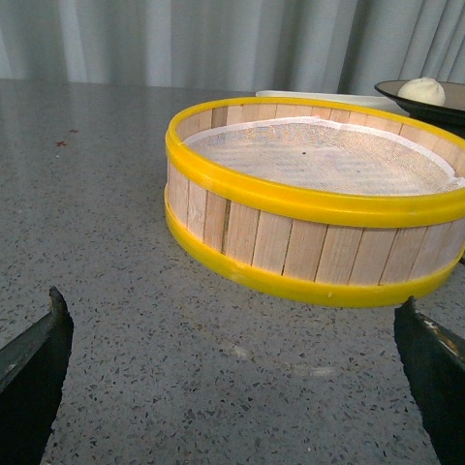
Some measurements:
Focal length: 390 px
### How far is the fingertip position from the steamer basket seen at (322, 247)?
114 mm

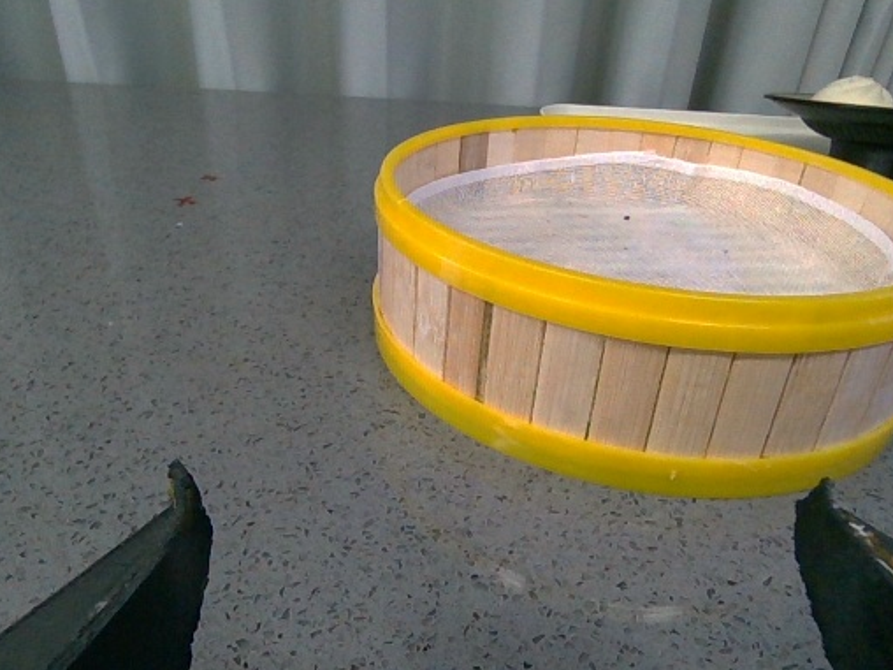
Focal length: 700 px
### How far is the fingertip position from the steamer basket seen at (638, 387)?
111 mm

